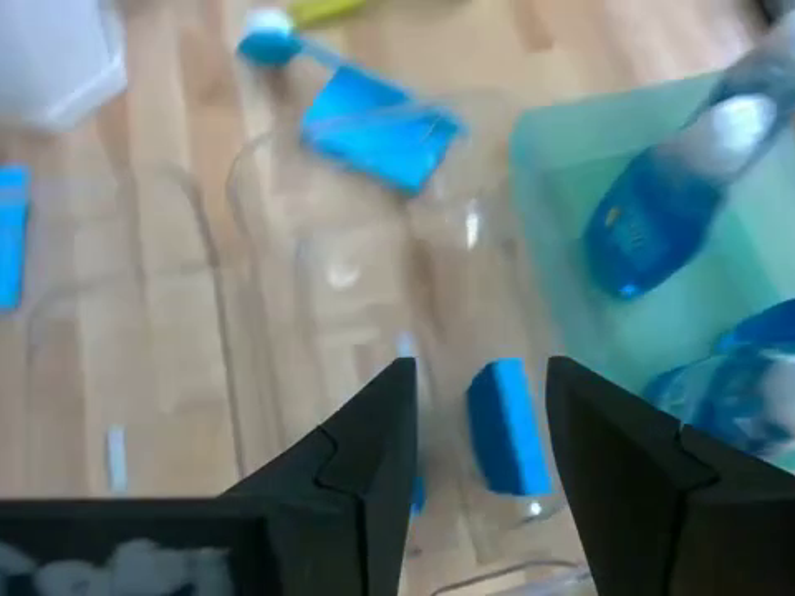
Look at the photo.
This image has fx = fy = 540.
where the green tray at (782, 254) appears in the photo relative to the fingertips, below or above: above
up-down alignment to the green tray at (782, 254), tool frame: down 5.5 cm
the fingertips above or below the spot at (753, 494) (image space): above
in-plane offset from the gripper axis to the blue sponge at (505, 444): right 2.0 cm / down 10.5 cm
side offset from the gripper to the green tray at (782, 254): right 24.1 cm
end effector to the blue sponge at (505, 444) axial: 12.4 cm
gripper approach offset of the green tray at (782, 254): 28.6 cm
